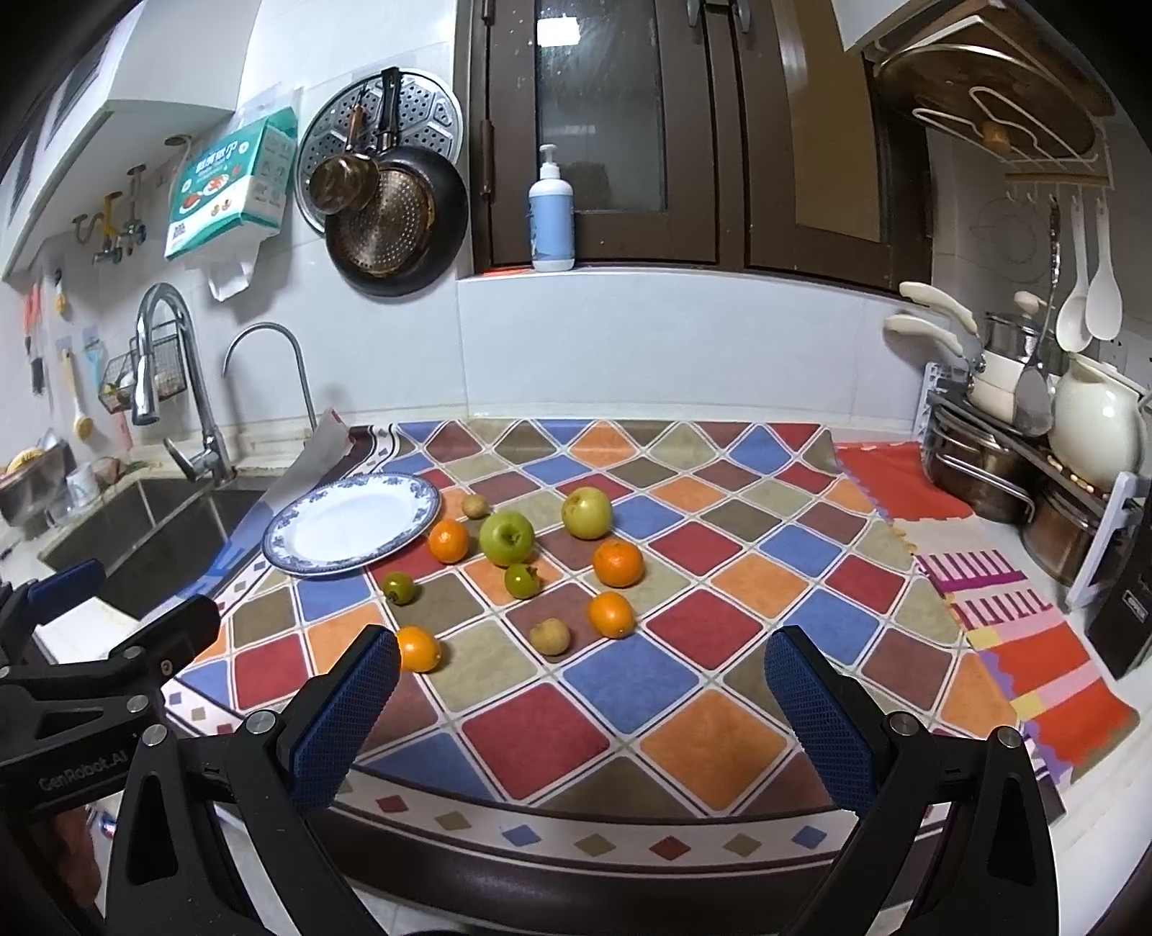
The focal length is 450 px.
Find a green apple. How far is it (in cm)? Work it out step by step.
Location: (505, 534)
Opposite edges: (480, 547), (532, 528)
Size in pixels = √((532 - 480)² + (547 - 528)²) = 55 px
Real size ≈ 4.8 cm
Depth = focal length × real size / size in pixels = 450 × 4.8 / 55 = 39.3 cm
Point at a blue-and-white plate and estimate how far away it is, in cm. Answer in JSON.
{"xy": [345, 524], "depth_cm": 45.5}
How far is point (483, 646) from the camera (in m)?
0.31
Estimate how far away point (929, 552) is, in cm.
37.7
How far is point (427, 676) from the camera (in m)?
0.28
